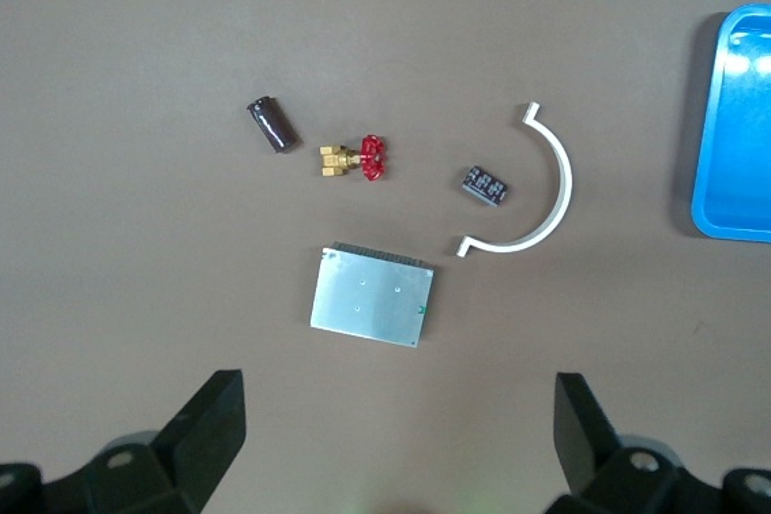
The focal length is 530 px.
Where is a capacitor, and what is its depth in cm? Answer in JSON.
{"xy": [270, 124], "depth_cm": 59.6}
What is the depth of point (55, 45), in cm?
60.7
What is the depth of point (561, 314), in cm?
66.1
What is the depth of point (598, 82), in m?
0.617
